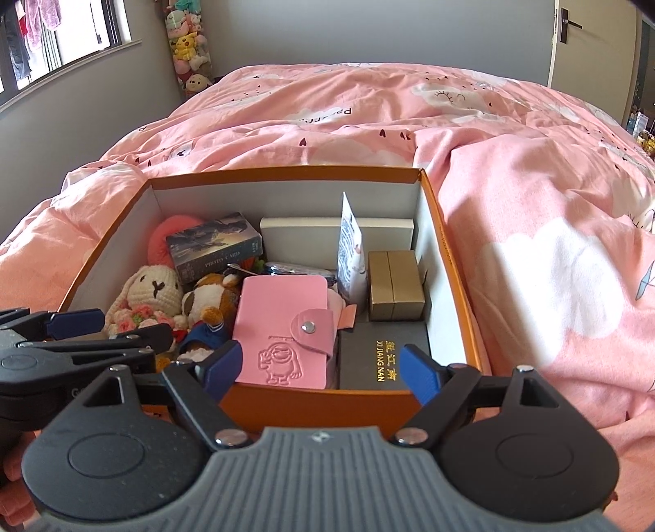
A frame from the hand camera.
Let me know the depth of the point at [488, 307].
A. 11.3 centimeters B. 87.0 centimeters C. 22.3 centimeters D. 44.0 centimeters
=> C
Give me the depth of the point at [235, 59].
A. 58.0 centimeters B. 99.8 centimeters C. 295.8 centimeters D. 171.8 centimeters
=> D
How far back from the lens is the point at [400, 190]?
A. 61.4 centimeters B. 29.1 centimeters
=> B
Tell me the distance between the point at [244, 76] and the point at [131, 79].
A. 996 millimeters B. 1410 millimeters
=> A
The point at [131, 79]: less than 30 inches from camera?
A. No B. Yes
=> A
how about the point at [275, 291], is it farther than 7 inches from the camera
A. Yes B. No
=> A
